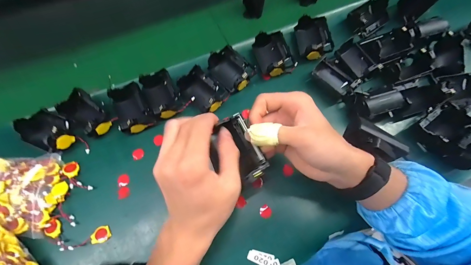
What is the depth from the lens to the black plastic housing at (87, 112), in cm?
33.9
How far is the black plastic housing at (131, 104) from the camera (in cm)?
34.0
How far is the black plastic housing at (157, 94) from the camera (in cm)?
34.8
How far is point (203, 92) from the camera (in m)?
0.335
